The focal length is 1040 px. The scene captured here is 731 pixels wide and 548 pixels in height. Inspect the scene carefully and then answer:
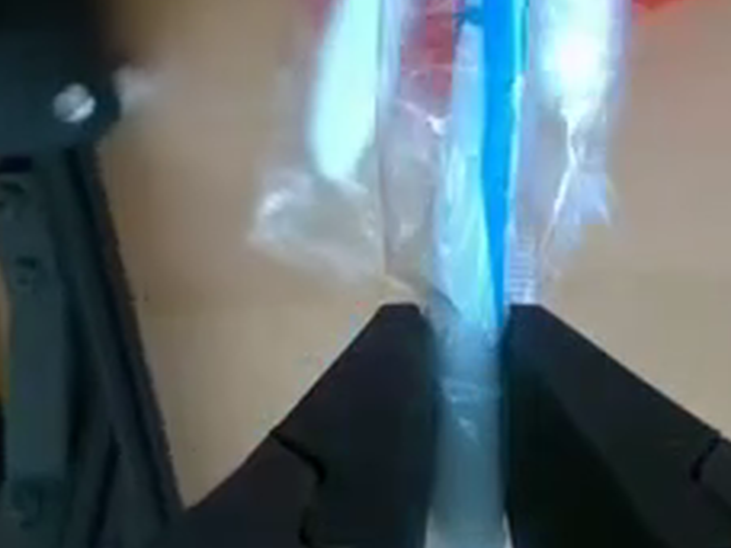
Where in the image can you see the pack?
[472, 302]

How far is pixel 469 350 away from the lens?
0.323ft

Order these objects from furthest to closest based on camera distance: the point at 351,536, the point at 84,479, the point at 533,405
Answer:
the point at 84,479, the point at 533,405, the point at 351,536

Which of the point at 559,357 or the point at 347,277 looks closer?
the point at 559,357

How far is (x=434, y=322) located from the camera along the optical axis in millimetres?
102

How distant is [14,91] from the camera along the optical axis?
25.1 centimetres

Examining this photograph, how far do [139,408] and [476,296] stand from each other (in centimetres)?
20.5

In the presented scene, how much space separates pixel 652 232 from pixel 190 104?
11.7 centimetres

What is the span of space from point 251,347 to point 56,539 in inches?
3.07

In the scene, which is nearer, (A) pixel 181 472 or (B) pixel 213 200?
(B) pixel 213 200

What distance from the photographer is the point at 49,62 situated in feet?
0.809

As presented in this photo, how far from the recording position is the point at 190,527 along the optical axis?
0.209 feet

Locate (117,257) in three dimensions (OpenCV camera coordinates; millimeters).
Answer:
(-67, -5, 281)

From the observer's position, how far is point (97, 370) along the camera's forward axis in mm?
283

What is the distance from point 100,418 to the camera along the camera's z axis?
287 millimetres

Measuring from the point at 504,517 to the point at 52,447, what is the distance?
0.704 feet

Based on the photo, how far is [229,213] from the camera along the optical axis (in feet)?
0.878

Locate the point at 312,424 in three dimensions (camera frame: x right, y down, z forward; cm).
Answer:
(-0.4, 1.1, 7.7)
